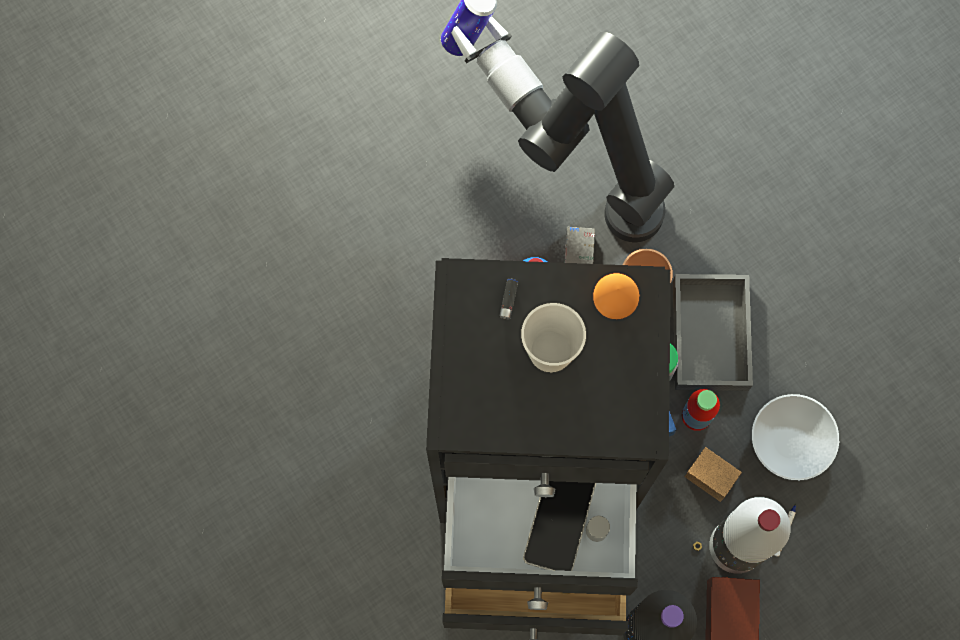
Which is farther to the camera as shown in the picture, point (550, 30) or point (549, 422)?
point (550, 30)

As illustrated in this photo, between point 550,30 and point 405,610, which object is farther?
point 550,30

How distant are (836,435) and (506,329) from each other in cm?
81.9

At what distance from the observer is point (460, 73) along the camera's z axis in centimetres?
279.2

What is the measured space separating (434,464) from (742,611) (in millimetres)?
695

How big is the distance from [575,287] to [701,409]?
1.945ft

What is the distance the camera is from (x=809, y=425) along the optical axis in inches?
103.19

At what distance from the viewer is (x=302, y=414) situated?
103.72 inches

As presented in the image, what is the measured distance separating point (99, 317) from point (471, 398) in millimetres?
951

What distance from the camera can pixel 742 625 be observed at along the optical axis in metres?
2.485

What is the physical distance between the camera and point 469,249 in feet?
8.885

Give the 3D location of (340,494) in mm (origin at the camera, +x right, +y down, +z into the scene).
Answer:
(-227, 285, 2600)

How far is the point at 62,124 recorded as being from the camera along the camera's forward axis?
276.9cm

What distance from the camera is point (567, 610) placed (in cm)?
228.0

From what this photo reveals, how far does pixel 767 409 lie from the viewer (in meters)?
2.603

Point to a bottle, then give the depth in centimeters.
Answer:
(750, 535), 231.7 centimeters

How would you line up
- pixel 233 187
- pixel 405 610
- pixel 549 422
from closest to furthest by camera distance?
pixel 549 422 < pixel 405 610 < pixel 233 187

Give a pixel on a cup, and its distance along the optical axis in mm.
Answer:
(553,336), 1988 mm

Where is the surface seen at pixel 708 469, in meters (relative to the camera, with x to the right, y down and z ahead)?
(0.367, 0.240, 2.562)
